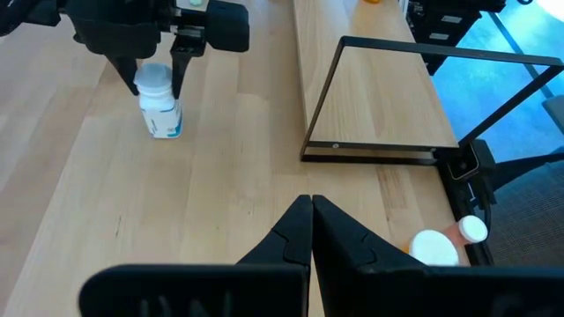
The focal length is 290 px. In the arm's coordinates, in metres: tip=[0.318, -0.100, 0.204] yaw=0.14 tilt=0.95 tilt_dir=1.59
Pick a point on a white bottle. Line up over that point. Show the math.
White bottle: pixel (161, 108)
Where the gripper would land: (260, 297)
Offset right in the picture ~ -0.123 m
Offset up in the picture ~ 0.178 m
Picture right, in the arm's axes = (cos(yaw), sin(yaw)) = (cos(0.14), sin(0.14)) = (0.990, 0.140)
Picture up, in the arm's axes = (-sin(yaw), cos(yaw)) = (-0.140, 0.990)
Move = offset right * picture right + offset up * picture up = -0.123 * (0.990, 0.140) + 0.178 * (-0.140, 0.990) = (-0.147, 0.159) m
Goal = tip + move = (0.318, -0.100) + (-0.147, 0.159) = (0.171, 0.059) m
Distance to move = sqrt((-0.147)**2 + 0.159**2) = 0.217 m
Already lined up (within 0.02 m)? 0.217 >= 0.02, so no
